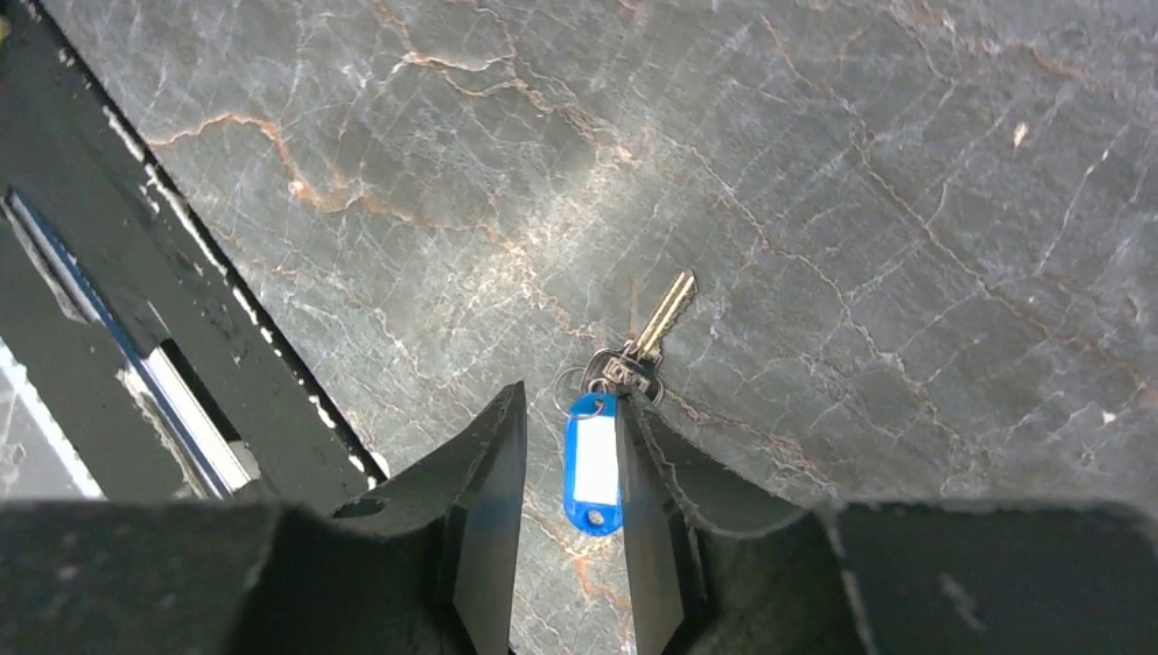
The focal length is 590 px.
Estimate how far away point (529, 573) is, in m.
0.207
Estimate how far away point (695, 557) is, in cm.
5.1
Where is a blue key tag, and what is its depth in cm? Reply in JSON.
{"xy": [593, 508], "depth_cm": 19.4}
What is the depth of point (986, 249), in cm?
16.2
